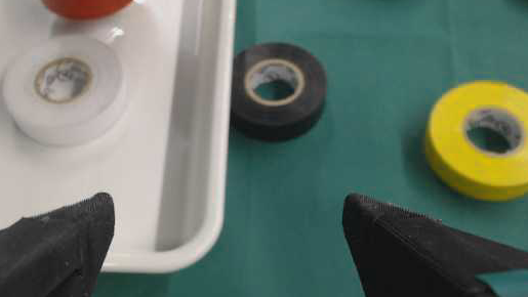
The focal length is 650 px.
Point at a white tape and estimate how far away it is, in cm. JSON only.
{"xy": [65, 89], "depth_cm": 43.0}
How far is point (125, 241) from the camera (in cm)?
38.4
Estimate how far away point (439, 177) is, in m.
0.39
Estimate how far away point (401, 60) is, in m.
0.44
